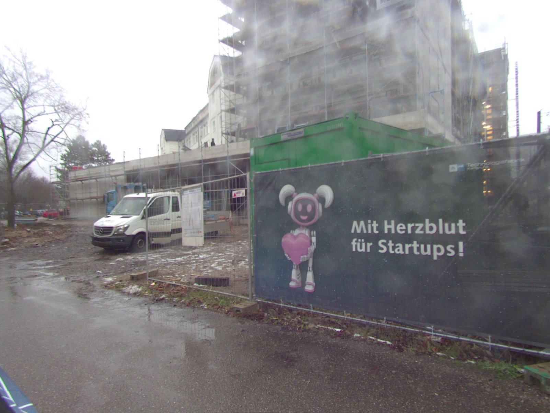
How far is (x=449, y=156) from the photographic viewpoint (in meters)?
7.56

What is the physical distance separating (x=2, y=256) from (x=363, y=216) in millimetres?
13518

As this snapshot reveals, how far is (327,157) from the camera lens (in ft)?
18.0

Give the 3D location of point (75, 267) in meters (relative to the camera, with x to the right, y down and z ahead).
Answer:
(-5.77, 1.70, 9.81)

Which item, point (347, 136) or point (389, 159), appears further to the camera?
point (389, 159)

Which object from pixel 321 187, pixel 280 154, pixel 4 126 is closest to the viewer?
pixel 321 187

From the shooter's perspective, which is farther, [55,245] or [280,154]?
[55,245]

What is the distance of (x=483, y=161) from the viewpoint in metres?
9.28

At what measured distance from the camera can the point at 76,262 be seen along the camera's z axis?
1083 centimetres

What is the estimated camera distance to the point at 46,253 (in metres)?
12.7

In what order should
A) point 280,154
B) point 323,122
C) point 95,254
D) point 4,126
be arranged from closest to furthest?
1. point 323,122
2. point 280,154
3. point 95,254
4. point 4,126

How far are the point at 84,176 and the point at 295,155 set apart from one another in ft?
126

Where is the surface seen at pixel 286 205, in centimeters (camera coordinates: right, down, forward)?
(15, -1, 458)

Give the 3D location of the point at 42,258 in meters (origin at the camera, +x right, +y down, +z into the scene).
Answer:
(-7.92, 1.72, 11.56)

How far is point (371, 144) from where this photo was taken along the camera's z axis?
546cm

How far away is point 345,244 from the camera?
159 inches

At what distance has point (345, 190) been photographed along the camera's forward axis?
409 centimetres

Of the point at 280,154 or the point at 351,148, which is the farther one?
the point at 280,154

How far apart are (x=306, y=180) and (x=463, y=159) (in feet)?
18.0

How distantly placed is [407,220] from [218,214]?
3055 mm

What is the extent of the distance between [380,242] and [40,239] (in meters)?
18.7

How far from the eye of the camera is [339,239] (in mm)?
4106

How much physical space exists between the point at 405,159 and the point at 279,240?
10.1ft
